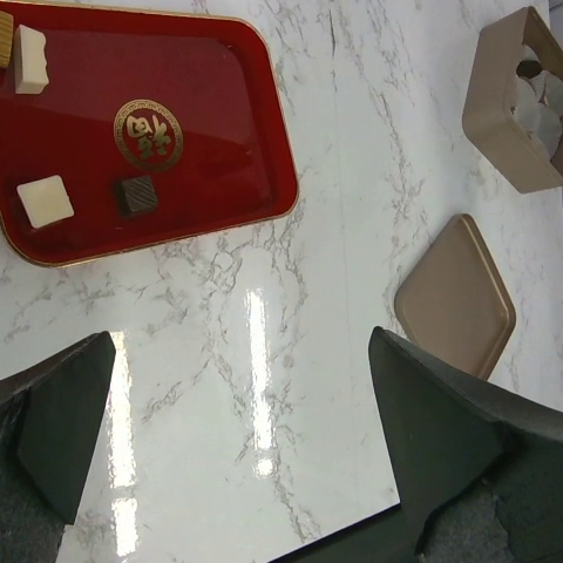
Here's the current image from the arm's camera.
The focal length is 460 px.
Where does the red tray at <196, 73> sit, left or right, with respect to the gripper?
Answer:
left
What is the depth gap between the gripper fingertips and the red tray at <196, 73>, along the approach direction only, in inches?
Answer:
11.4 inches
